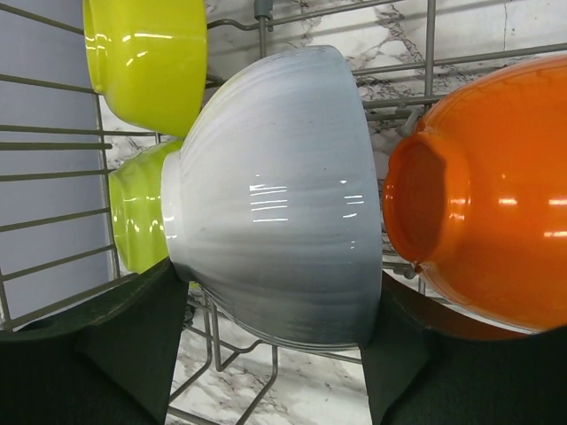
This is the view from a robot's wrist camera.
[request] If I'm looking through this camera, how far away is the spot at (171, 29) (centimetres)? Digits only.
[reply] 18.4
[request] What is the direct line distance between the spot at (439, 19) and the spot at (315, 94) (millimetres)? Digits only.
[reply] 173
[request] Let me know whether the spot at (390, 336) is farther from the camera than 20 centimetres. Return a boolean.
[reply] false
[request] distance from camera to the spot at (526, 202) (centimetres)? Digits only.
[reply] 11.2
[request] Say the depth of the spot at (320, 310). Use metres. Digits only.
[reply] 0.111
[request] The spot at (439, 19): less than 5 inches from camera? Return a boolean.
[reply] false
